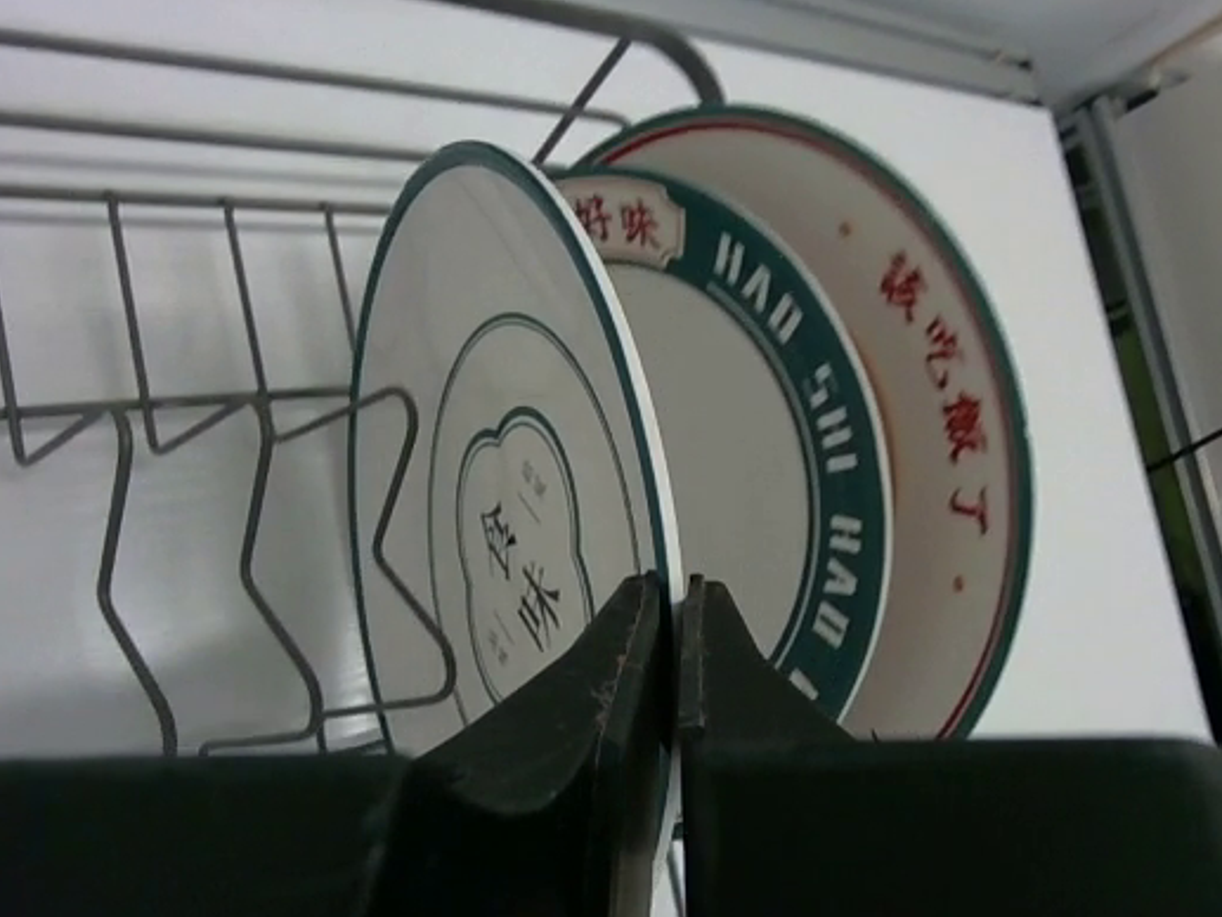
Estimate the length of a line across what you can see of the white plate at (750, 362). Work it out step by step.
Real size ≈ 13.2 cm
Edge pixels: (678, 180), (851, 695)
Size in the image = sqrt((851 - 678)^2 + (695 - 180)^2) = 543 px
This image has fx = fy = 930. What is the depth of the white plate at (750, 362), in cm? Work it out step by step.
Depth = focal length * real size / size in the image = 930 * 13.2 / 543 = 22.6 cm
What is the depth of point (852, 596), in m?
0.214
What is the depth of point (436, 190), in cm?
18.9
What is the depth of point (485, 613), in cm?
19.6
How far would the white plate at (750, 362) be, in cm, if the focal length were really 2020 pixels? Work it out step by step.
Depth = focal length * real size / size in the image = 2020 * 13.2 / 543 = 49.1 cm
